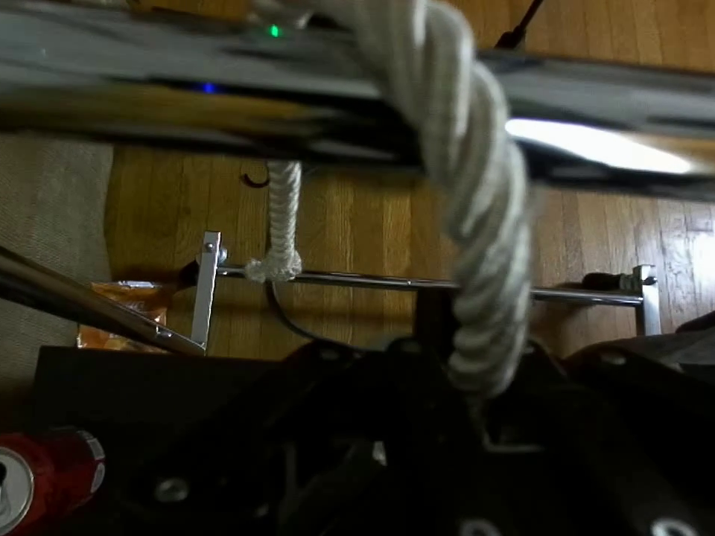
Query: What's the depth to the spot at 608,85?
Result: 9.0 cm
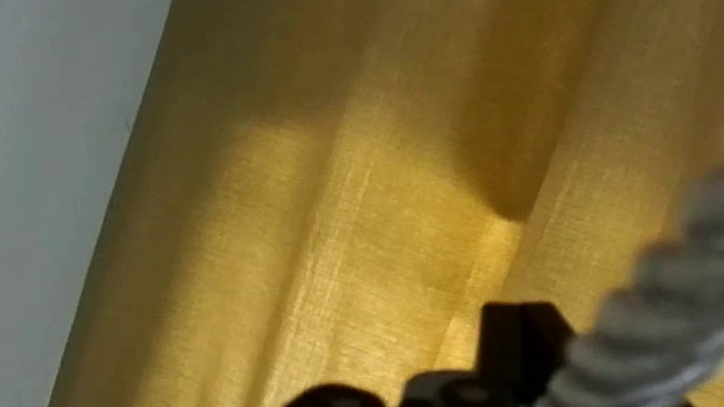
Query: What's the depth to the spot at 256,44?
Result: 97.3 cm
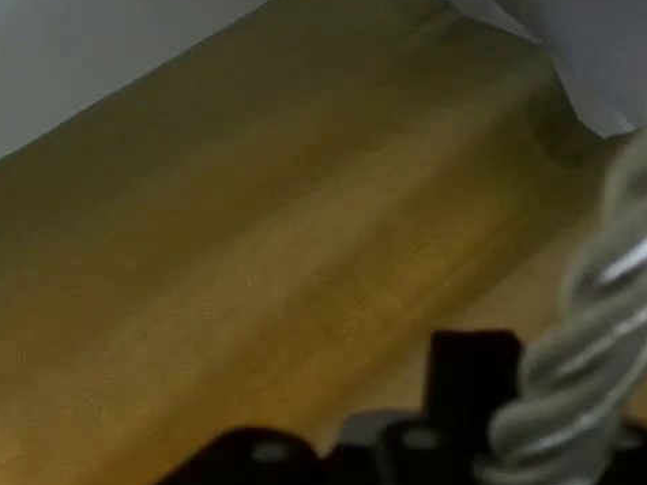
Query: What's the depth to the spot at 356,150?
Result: 129.9 cm
